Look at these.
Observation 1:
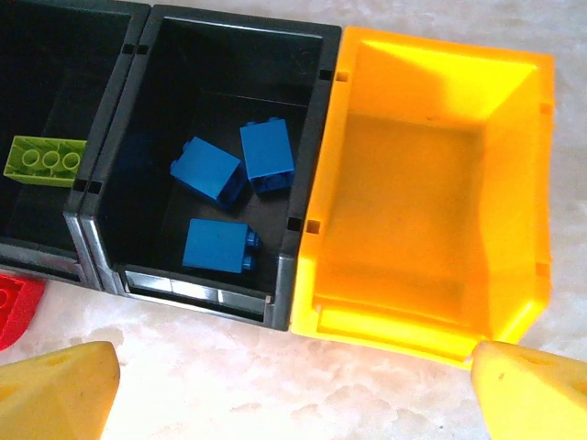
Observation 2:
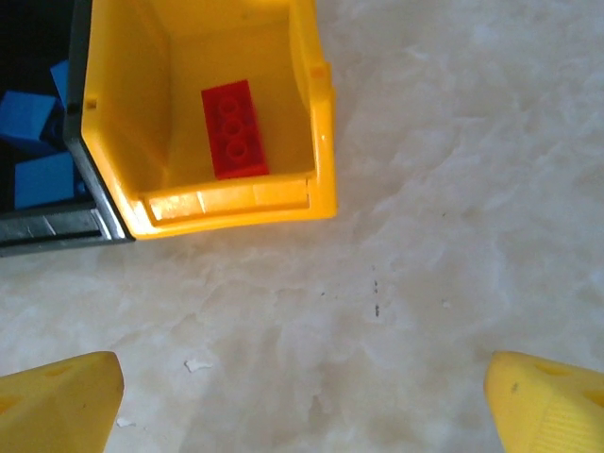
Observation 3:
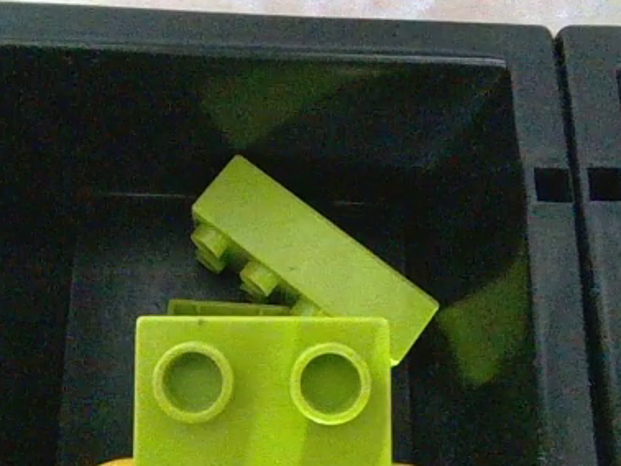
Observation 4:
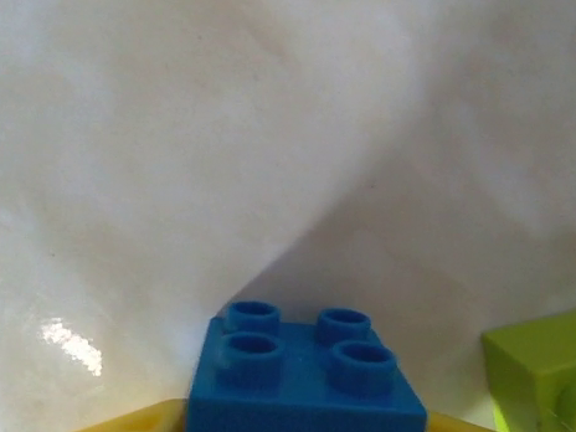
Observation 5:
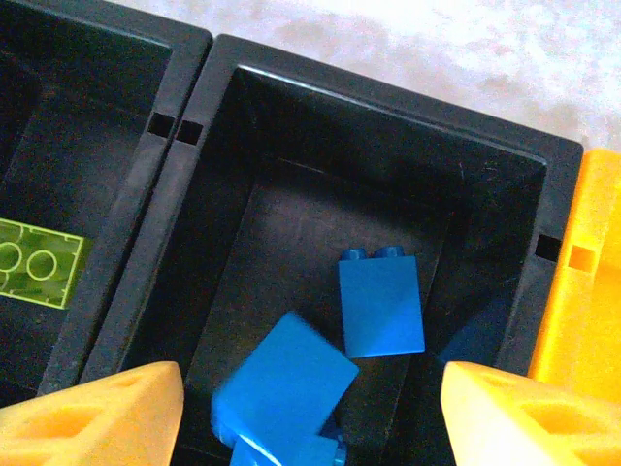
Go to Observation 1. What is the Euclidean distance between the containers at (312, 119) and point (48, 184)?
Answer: The distance from the containers at (312, 119) to point (48, 184) is 21.2 cm.
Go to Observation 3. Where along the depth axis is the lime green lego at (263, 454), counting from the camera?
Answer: Along the camera's viewing axis, the lime green lego at (263, 454) is 7.8 cm out.
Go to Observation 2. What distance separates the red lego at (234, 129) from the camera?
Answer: Looking through the camera, the red lego at (234, 129) is about 23.9 cm away.
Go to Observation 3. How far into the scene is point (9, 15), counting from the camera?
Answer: Point (9, 15) sits 12.1 cm from the camera.
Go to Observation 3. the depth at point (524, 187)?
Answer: From the lens, point (524, 187) is about 12.4 cm away.
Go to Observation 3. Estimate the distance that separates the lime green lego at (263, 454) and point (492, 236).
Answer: The direct distance between the lime green lego at (263, 454) and point (492, 236) works out to 7.8 cm.
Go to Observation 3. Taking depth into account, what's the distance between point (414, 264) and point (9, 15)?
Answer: Point (414, 264) and point (9, 15) sit about 12.2 cm from each other.
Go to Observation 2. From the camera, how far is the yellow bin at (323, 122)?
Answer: Seen from the camera, the yellow bin at (323, 122) lies at a depth of 17.8 cm.
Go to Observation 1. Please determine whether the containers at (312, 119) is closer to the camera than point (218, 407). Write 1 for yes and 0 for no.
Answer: 1
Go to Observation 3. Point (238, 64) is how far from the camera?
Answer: The camera is separated from point (238, 64) by 12.9 cm.
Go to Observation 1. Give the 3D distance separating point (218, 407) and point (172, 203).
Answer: The estimated distance from point (172, 203) to point (218, 407) is 14.7 cm.
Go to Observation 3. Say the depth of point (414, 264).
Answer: The distance between the lens and point (414, 264) is 18.9 cm.
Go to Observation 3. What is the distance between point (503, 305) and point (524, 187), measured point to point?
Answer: The distance separating point (503, 305) and point (524, 187) is roughly 2.4 cm.
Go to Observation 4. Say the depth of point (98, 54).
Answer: The depth of point (98, 54) is 8.5 cm.
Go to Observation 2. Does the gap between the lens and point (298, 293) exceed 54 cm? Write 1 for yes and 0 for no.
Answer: 0
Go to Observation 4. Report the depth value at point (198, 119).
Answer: The photo places point (198, 119) at a depth of 8.8 cm.
